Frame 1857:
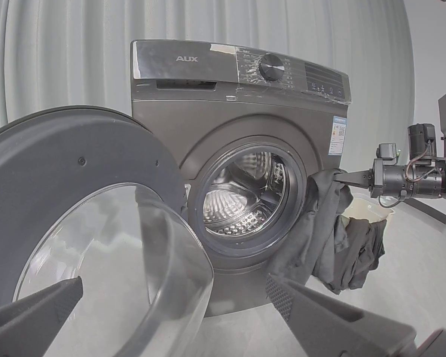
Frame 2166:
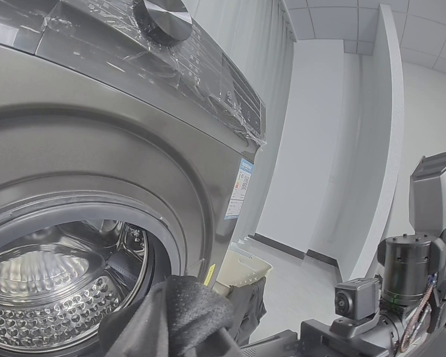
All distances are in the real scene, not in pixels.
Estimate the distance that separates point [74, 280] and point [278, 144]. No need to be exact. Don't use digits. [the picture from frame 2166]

ninety-four inches

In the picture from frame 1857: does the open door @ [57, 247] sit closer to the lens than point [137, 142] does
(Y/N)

Y

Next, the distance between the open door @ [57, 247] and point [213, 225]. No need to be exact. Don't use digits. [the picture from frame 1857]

twenty-four inches

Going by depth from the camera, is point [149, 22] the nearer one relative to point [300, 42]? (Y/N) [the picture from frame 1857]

Y

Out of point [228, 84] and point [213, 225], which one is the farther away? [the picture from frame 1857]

point [213, 225]

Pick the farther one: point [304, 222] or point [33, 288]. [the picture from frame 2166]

point [304, 222]

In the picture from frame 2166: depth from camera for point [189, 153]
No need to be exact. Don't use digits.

nine inches

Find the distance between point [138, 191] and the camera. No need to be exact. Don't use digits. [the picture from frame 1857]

nine inches

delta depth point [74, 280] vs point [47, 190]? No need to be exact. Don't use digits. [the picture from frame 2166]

eleven inches

